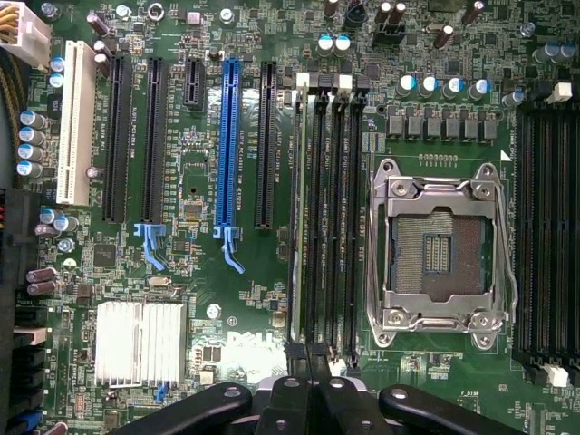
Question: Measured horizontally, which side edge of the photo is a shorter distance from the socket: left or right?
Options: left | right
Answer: right

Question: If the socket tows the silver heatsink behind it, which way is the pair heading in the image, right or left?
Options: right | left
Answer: right

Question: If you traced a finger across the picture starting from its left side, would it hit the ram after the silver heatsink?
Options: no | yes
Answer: yes

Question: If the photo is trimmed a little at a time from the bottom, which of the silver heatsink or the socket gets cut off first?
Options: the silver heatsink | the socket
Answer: the silver heatsink

